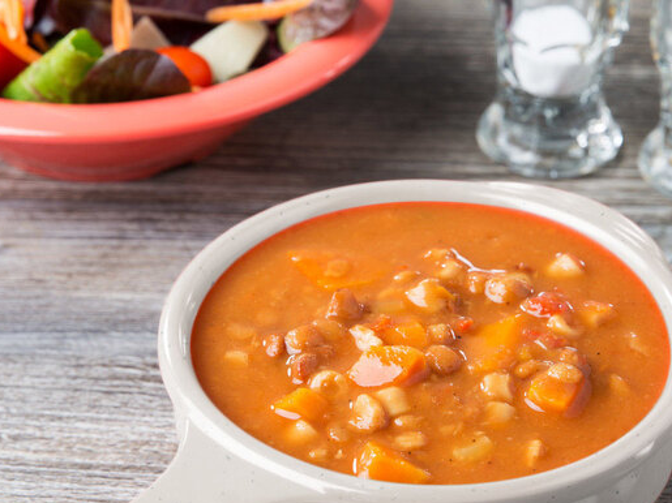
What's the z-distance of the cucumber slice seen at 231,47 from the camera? 61.2 centimetres
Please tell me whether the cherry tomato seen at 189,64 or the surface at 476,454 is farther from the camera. the cherry tomato seen at 189,64
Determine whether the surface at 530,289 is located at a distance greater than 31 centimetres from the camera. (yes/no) yes
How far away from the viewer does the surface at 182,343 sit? 45.4 centimetres
